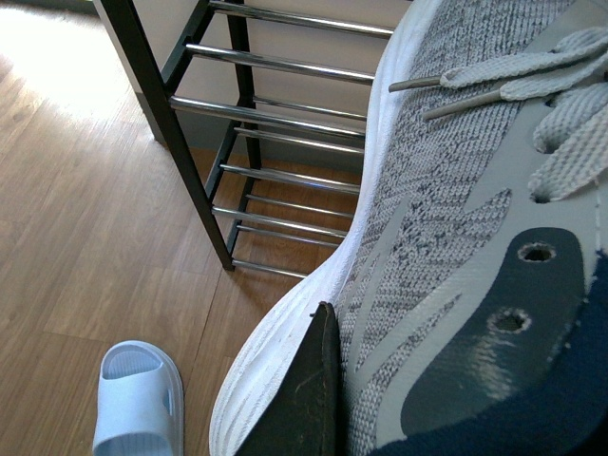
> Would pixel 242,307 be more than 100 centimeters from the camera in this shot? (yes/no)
no
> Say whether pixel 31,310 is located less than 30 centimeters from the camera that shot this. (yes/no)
no
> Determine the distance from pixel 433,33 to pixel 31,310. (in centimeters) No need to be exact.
Roughly 73 centimeters.
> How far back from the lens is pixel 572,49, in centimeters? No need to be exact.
9 centimeters from the camera.
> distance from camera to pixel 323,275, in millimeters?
I'd say 129 millimeters.
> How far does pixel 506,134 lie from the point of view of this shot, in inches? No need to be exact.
Maybe 3 inches.
